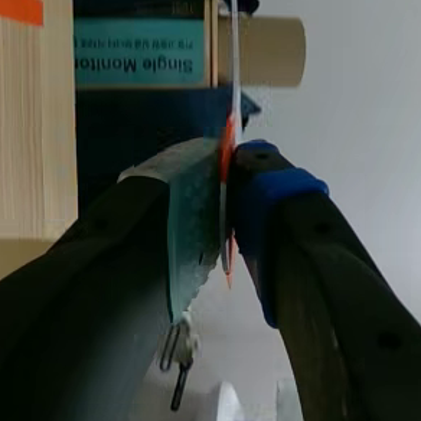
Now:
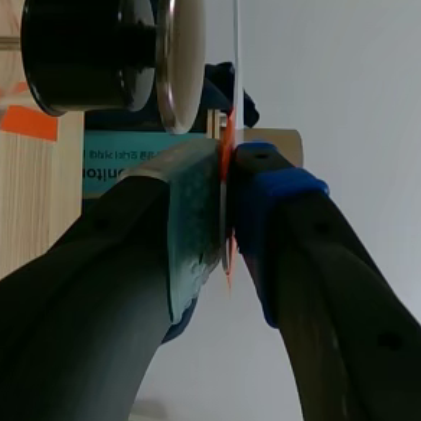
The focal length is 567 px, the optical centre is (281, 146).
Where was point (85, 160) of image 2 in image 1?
[77, 50]
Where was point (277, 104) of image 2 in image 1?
out of view
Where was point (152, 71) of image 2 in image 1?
out of view
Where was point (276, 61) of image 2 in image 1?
out of view
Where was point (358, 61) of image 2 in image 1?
out of view
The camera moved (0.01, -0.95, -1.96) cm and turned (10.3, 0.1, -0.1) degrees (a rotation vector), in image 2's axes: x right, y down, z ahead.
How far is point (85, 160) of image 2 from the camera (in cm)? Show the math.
Match in image 1: (77, 50)
Lens distortion: small
Without the rotation = (77, 50) rotated by (-10.3, -0.1, 0.1) degrees = (79, 152)
Parallax in y = 152 − 160 = -8 px, too small to triangulate
Estimated depth ≈ 57.0 cm
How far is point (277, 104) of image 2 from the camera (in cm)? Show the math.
Match in image 1: out of view, so can't triangulate
Estimated depth ≈ 117.5 cm
